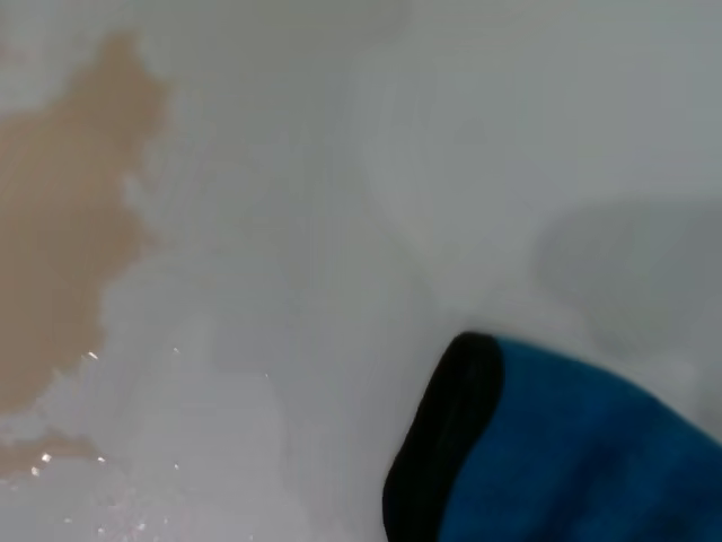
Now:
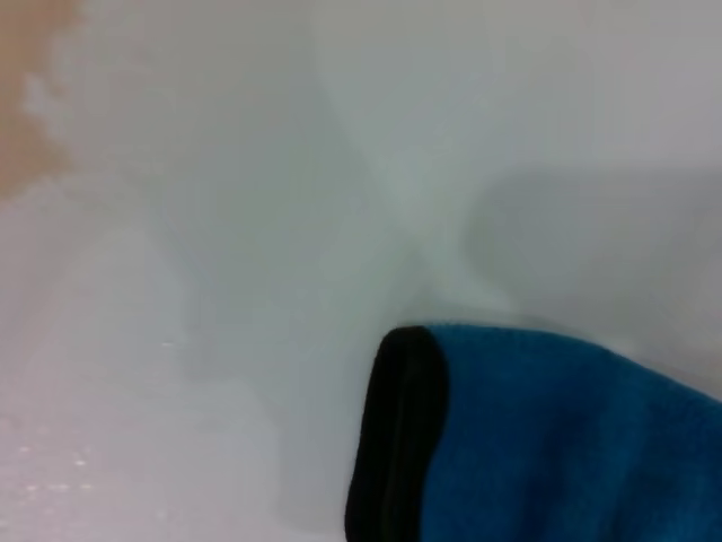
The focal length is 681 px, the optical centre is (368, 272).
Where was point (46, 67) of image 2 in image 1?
[138, 164]
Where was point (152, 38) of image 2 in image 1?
[222, 131]
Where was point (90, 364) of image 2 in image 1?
[191, 410]
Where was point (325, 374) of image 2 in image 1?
[390, 405]
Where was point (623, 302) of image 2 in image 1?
[657, 319]
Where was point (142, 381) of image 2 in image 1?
[235, 422]
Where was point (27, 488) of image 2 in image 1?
[147, 521]
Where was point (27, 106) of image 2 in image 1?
[125, 199]
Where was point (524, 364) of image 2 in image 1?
[568, 383]
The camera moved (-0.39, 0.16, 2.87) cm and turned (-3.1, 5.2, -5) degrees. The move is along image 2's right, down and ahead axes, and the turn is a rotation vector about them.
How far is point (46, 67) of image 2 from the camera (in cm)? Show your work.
In image 1: (138, 164)
Lens distortion: small
Corrected for the turn = (138, 164) rotated by (3.1, -5.2, 5) degrees = (76, 98)
Shift in y = 98 - 67 = 31 px
Pixels from centre = 98 - 272 = -174 px
Depth = (focal length · move down - pixels from centre · move ahead) / shift = (681 · 0.16 - (-174) · 2.87) / 31 = (108.96 - (-499.38)) / 31 = 608.34 / 31 = 19.6 cm
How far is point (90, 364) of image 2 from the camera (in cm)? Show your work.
In image 1: (191, 410)
Lens distortion: small
Corrected for the turn = (191, 410) rotated by (3.1, -5.2, 5) degrees = (115, 357)
Shift in x = 115 - 90 = 25 px
Pixels from centre = 115 - 368 = -253 px
Depth = (focal length · move right - pixels from centre · move ahead) / shift = (681 · (-0.39) - (-253) · 2.87) / 25 = (-265.59 - (-726.11)) / 25 = 460.52 / 25 = 18.4 cm
